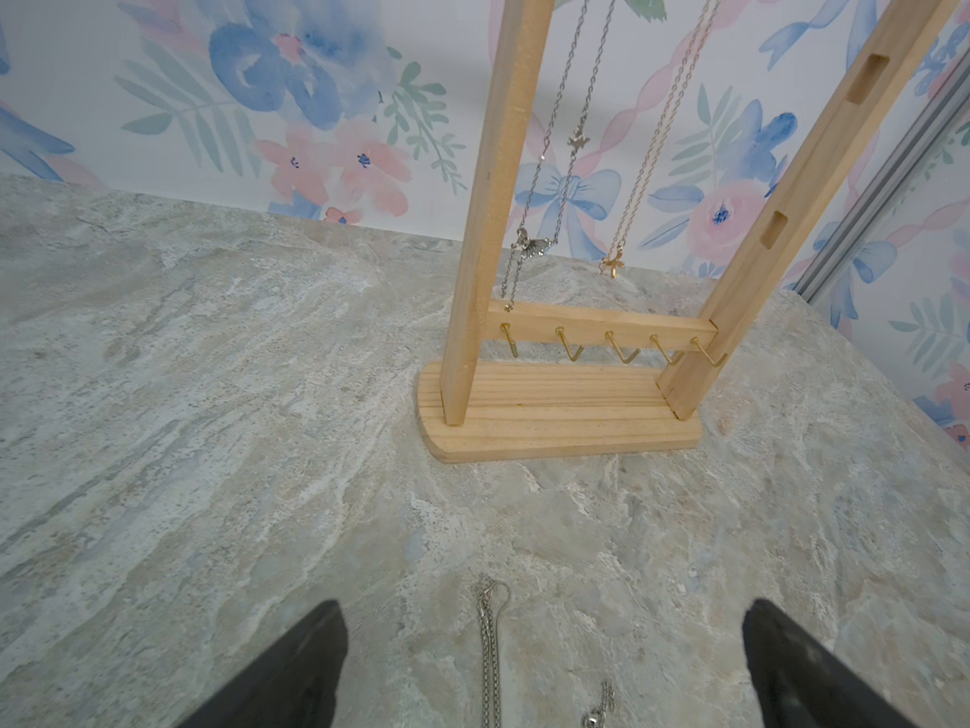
Prompt: Work out how far left or right the jewelry display stand seen at (496, 410) is from the claw. Give it in cm. Reply in plain English.
Response: Lining my fingers up with the jewelry display stand seen at (496, 410) takes a sideways move of 3.9 centimetres to the left.

Prompt: What is the forward (approach-axis) distance from the jaw tips to the jewelry display stand seen at (496, 410), in cm? Reply in plain English.
Response: The approach depth from the fingertips to the jewelry display stand seen at (496, 410) is about 21.3 centimetres.

